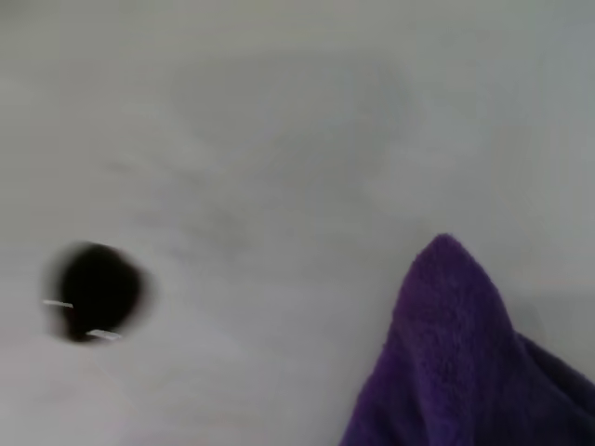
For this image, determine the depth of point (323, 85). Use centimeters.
~25.4 cm
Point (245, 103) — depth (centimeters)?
~25.4 cm
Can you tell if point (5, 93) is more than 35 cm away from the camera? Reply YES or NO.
NO
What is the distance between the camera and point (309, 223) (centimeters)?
~23.2 cm
